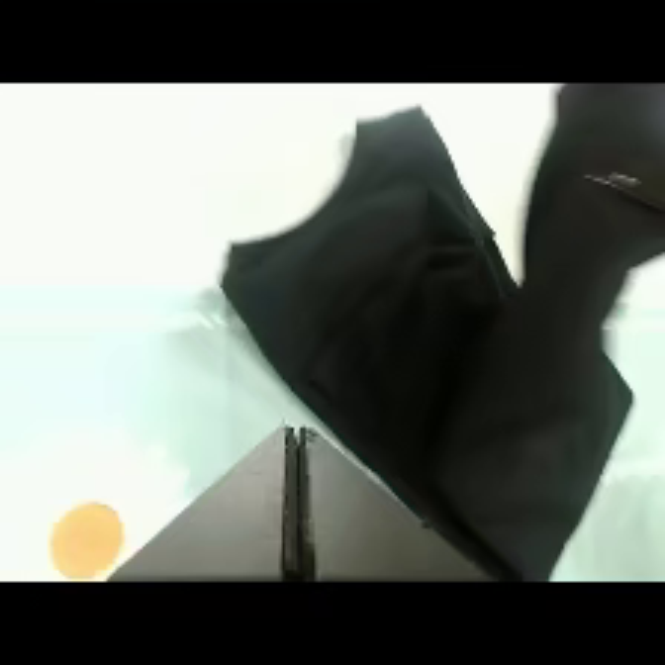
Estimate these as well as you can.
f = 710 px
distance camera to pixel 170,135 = 0.408 m
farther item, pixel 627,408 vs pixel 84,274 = Pixel 627,408
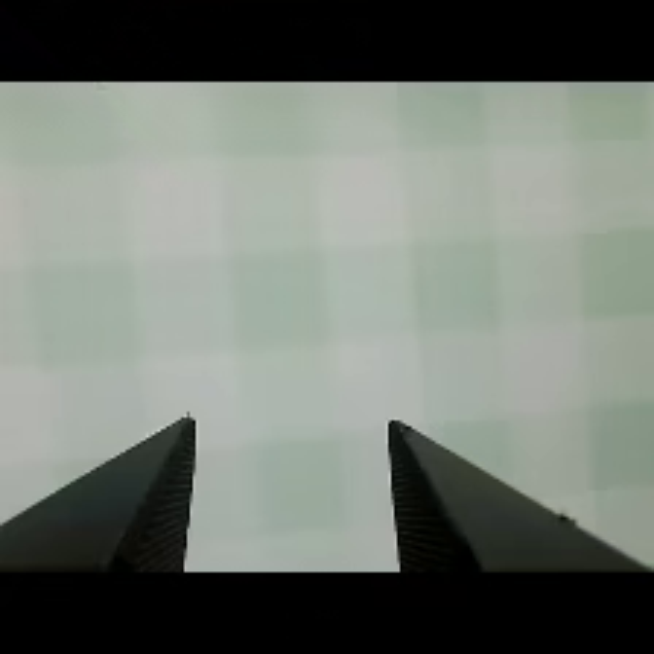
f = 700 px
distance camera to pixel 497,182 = 0.308 m
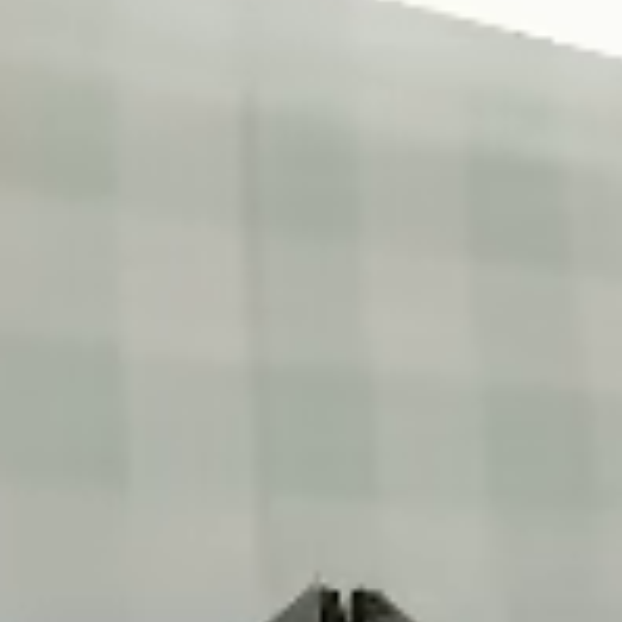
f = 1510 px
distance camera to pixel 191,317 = 0.421 m
